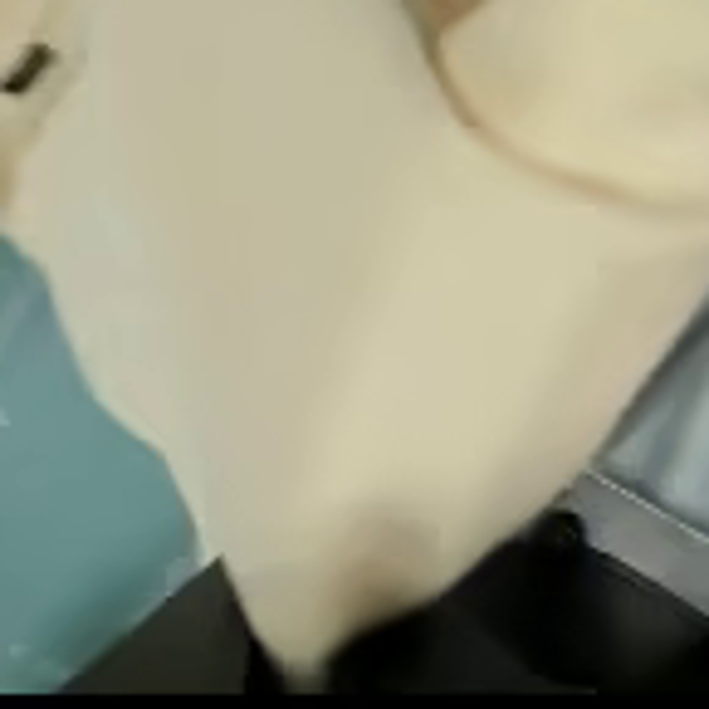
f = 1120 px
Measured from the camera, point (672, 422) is 43.6 centimetres away.
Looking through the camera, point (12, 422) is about 46.3 centimetres away.
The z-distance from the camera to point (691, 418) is 43.4 centimetres.
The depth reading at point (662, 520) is 45.6 centimetres.
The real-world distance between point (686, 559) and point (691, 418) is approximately 6.6 centimetres.
